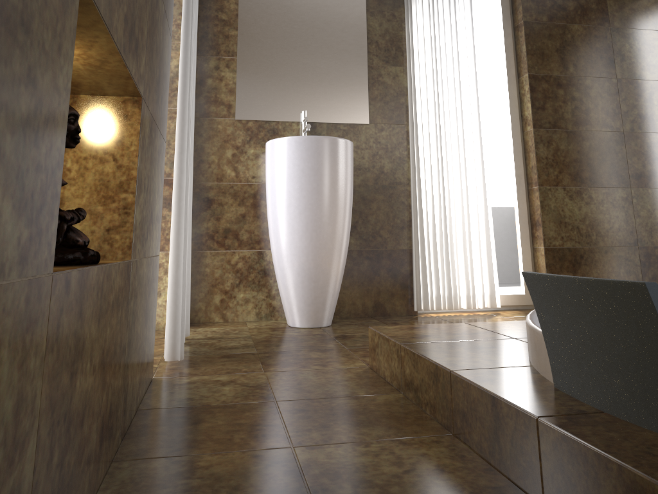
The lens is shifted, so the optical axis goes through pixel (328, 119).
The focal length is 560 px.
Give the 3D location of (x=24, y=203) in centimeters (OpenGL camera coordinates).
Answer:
(-28, -8, -52)

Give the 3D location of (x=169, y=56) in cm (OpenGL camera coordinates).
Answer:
(-53, 21, -185)

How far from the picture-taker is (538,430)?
851 mm

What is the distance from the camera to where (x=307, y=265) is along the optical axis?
103 inches

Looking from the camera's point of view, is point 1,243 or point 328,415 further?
point 328,415

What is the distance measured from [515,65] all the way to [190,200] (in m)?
2.32

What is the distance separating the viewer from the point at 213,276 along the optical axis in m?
2.89

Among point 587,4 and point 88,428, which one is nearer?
point 88,428

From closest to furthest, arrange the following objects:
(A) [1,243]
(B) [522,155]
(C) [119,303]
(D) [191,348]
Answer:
(A) [1,243], (C) [119,303], (D) [191,348], (B) [522,155]

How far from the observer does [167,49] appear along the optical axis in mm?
1761

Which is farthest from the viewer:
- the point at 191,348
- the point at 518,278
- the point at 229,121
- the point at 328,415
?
the point at 518,278

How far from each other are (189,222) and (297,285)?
0.61 meters

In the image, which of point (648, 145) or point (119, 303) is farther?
point (648, 145)

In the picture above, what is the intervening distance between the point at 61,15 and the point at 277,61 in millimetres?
2601

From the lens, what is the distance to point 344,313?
2.98 meters

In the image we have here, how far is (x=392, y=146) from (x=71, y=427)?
8.60 ft

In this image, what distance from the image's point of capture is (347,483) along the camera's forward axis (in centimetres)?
92

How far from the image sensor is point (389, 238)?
3113 millimetres

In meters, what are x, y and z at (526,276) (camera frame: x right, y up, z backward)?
(0.37, -0.30, -1.05)

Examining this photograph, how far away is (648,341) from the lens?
78 cm

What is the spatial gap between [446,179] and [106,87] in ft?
7.79

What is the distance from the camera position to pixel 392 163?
126 inches

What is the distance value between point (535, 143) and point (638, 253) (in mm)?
911
